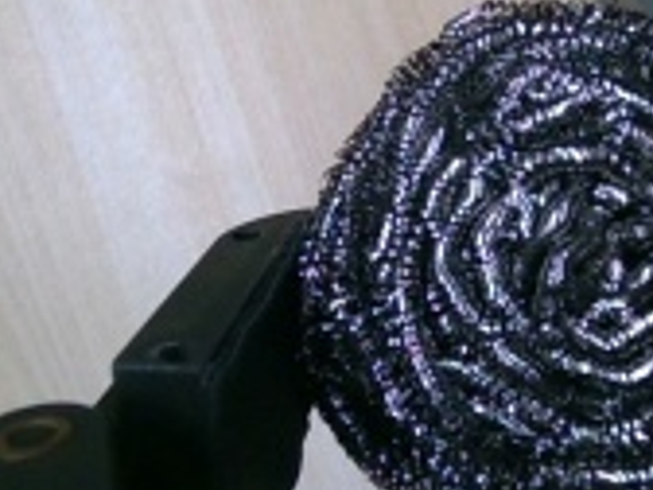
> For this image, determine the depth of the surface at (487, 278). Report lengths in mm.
74
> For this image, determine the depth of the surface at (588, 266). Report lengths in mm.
71
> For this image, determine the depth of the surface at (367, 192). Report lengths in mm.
80
